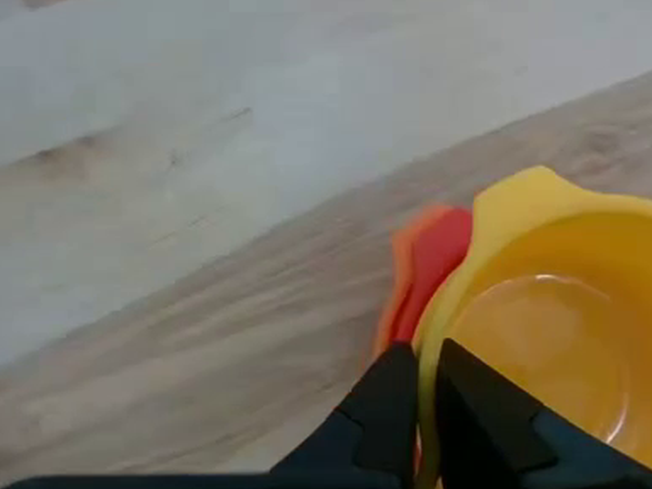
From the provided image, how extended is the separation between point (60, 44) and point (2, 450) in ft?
0.44

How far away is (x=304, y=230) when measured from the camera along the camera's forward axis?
0.613ft

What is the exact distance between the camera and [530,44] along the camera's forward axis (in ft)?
0.61

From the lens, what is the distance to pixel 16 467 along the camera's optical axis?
188 mm

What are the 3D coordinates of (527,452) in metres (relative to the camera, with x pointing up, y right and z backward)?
(-0.024, 0.023, -0.060)

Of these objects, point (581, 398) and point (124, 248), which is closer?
point (581, 398)

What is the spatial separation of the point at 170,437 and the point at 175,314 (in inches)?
1.65

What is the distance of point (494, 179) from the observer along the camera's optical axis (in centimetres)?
18.7

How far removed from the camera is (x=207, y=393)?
0.19 metres

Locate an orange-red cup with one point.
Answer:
(425, 264)

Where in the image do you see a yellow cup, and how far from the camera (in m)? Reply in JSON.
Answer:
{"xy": [620, 331], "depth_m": 0.132}

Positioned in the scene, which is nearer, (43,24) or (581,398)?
(581,398)

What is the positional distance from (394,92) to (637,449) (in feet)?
0.42

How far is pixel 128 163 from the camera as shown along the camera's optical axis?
7.34 inches

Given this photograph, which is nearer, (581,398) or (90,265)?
(581,398)

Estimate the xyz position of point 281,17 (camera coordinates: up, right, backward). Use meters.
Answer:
(0.075, -0.014, -0.186)

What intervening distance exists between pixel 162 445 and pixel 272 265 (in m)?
0.07

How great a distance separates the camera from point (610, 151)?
0.19 meters

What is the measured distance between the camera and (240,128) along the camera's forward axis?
18.6cm
